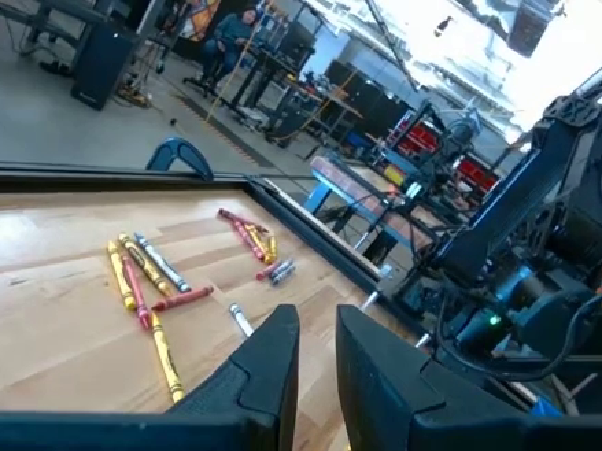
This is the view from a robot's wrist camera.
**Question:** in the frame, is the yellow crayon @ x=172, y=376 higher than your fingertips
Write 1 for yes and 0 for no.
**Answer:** 0.

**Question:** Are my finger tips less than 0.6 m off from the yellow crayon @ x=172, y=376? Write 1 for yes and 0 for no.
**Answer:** 1

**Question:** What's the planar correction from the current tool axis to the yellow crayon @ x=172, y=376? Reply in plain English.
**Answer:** Aligning the claw with the yellow crayon @ x=172, y=376 in the tool frame takes 9.2 cm to the left and 14.7 cm down.

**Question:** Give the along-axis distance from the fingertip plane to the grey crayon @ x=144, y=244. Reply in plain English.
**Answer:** Looking down the gripper's axis, the fingertips are behind the grey crayon @ x=144, y=244 by 33.6 cm.

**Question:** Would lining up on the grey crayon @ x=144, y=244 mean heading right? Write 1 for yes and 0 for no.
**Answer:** 0

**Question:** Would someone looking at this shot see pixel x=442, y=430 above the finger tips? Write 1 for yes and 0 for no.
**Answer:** 0.

